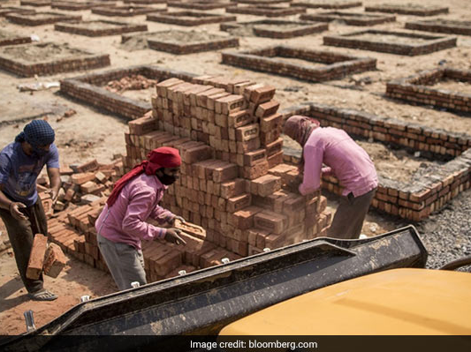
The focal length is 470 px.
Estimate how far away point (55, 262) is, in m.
4.570
